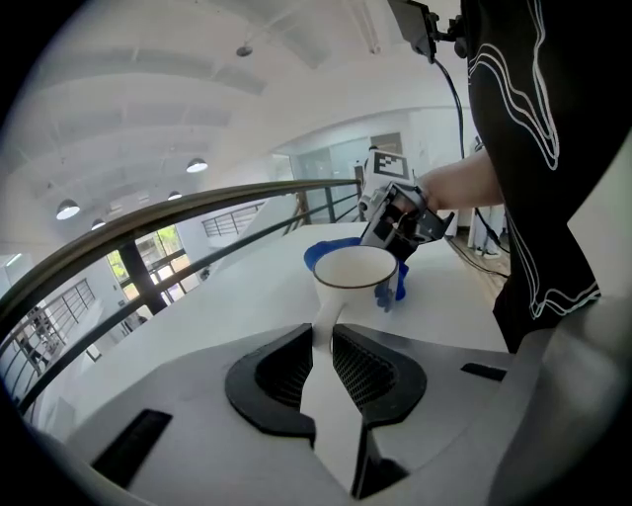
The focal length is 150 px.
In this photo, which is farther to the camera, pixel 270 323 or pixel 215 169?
pixel 215 169

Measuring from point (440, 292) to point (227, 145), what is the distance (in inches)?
203.10

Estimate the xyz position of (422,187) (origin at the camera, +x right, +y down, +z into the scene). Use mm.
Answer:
(155, -98, 192)

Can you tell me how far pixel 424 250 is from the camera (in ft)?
1.077

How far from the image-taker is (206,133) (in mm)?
2860

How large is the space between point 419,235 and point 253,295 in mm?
312

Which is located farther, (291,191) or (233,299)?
(291,191)

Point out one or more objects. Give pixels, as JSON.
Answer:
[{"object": "mug", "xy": [355, 281]}]

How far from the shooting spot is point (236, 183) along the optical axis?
3912 mm

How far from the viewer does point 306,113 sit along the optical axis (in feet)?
7.789

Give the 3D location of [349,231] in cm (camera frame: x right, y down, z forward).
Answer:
(11.2, -7.5, 56.6)

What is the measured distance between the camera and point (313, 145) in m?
3.811

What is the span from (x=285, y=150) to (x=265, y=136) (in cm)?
92.1

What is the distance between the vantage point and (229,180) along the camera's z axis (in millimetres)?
3922

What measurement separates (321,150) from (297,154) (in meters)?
0.765

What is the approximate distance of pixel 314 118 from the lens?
2.390 m

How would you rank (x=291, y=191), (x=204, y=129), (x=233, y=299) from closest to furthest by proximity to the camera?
(x=233, y=299) < (x=291, y=191) < (x=204, y=129)

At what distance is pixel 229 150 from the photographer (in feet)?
11.059
